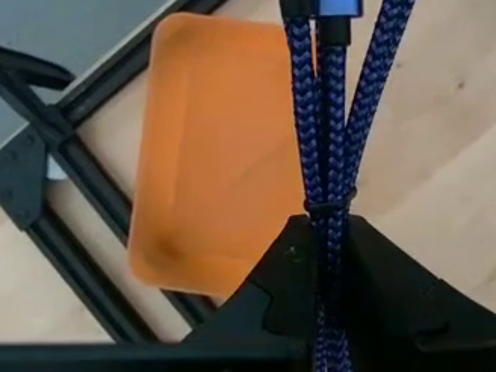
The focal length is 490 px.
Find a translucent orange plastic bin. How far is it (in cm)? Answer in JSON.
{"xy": [215, 156], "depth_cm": 39.1}
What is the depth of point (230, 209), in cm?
39.2
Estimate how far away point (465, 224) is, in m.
0.380
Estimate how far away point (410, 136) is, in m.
0.380
